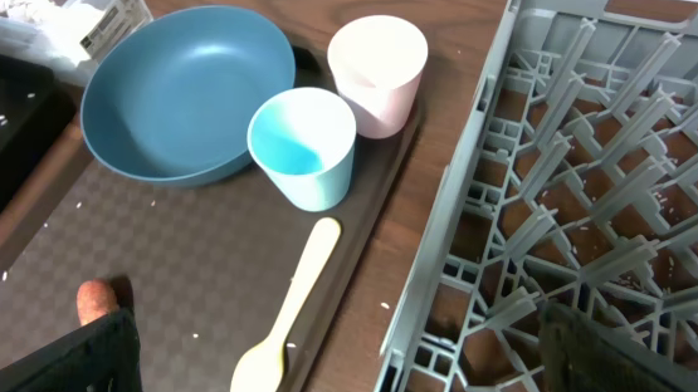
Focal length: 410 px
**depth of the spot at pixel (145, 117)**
It's 39.9 cm away.

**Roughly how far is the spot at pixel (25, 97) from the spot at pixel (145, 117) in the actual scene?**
Close to 16.2 cm.

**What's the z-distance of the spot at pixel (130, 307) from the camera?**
The depth is 32.4 cm.

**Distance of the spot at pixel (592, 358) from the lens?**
The depth is 7.9 cm.

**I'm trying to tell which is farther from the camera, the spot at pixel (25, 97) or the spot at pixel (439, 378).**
The spot at pixel (25, 97) lies farther out.

